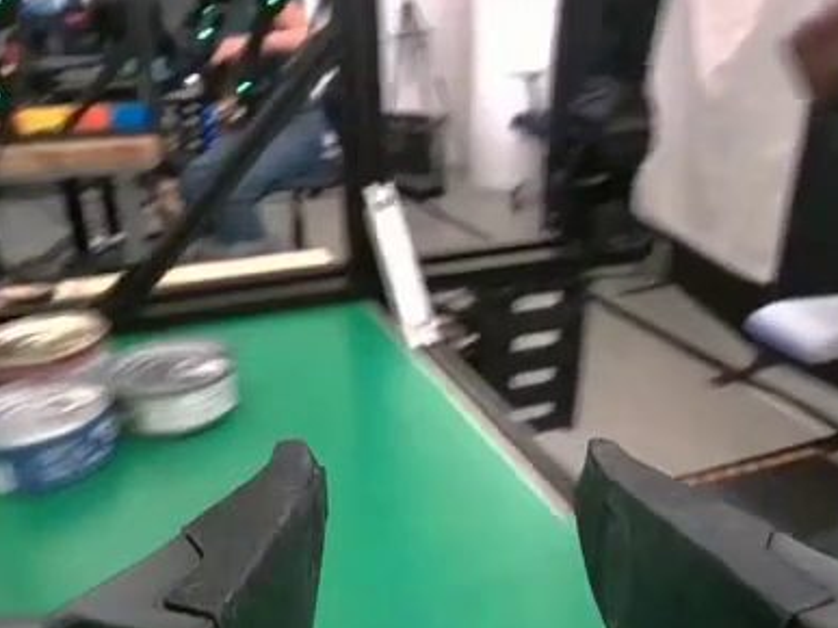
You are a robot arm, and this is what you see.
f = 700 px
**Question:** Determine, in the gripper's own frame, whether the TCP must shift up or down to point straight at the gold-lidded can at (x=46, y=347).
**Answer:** Down

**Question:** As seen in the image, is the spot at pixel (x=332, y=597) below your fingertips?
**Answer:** Yes

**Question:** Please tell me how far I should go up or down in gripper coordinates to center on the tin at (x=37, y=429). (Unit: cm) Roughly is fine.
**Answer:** Down by 11 cm

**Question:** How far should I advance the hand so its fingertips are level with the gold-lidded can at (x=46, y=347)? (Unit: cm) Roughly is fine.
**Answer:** 34 cm

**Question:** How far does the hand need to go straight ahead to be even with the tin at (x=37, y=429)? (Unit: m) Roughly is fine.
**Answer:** 0.25 m

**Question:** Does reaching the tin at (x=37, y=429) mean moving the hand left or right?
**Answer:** Left

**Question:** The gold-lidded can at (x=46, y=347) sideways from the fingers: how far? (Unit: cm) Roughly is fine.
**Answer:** Left by 23 cm

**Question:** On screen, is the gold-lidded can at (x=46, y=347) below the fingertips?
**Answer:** No

